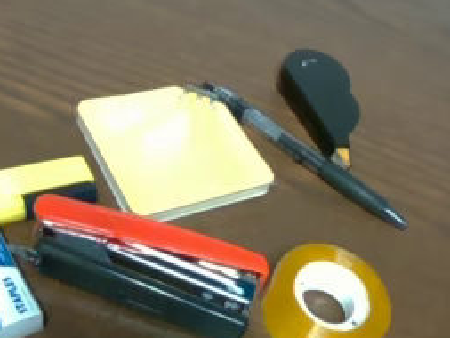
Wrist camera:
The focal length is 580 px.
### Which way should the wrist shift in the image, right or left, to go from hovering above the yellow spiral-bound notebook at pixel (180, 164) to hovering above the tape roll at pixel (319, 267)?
right

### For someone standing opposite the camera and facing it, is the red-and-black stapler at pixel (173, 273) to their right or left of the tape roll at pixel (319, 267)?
right

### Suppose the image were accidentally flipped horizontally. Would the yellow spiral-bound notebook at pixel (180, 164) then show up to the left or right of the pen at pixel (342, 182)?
right

